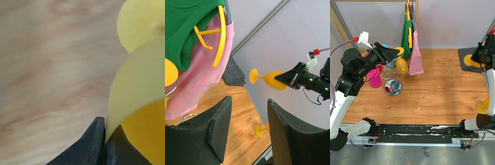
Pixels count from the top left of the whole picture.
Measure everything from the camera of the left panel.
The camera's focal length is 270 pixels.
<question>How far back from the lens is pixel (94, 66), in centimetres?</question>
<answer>51.1</answer>
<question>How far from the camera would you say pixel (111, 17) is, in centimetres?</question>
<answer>50.5</answer>
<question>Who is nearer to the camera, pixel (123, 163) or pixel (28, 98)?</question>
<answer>pixel (123, 163)</answer>
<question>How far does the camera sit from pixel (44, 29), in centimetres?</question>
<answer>55.5</answer>
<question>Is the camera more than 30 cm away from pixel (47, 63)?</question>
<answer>yes</answer>
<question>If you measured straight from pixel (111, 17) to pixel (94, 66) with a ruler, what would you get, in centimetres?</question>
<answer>9.7</answer>
